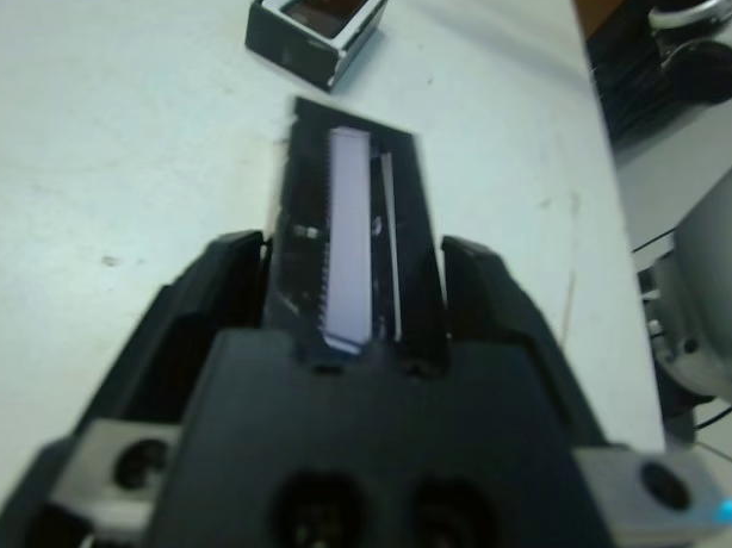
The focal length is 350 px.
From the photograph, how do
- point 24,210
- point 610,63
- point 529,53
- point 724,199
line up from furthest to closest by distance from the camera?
point 610,63, point 529,53, point 724,199, point 24,210

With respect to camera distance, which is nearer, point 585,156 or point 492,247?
point 492,247

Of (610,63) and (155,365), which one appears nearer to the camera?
(155,365)

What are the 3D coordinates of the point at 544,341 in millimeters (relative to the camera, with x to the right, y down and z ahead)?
(37, 14, 74)

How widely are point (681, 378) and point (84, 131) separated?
13.99 inches

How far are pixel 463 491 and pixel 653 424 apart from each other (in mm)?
166

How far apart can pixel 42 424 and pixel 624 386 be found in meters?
0.21

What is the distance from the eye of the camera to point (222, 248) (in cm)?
9.0

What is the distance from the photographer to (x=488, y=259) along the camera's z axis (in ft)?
0.31

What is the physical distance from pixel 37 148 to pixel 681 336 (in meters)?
0.35

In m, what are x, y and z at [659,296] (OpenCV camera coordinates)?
(0.213, 0.016, 0.262)

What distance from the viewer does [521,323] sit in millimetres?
77

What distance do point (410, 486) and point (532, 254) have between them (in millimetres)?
165

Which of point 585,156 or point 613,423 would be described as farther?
point 585,156

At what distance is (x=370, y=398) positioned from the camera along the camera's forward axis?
0.162ft

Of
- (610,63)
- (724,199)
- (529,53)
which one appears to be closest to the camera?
(724,199)

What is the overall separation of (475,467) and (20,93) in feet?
0.60

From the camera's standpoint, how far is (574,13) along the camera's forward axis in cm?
49.2

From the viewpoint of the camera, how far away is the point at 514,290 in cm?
8.7

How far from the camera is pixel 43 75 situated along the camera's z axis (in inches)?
4.95

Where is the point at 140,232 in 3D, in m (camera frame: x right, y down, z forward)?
(-0.074, -0.014, 0.112)

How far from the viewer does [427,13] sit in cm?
29.1

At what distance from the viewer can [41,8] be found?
0.461 ft
